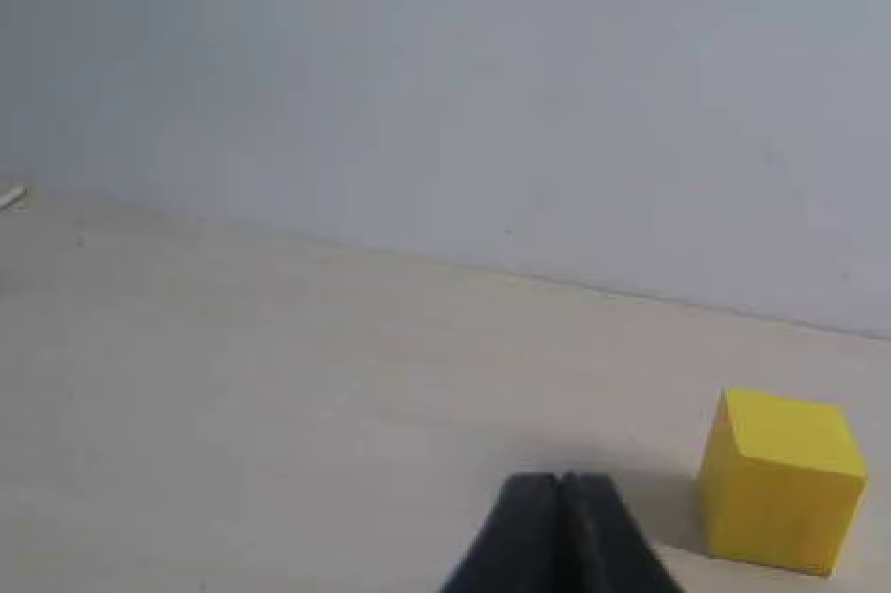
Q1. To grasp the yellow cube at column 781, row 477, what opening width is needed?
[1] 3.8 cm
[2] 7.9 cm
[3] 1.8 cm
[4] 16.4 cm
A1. 2

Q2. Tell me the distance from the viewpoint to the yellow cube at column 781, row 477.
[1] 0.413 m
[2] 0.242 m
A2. 1

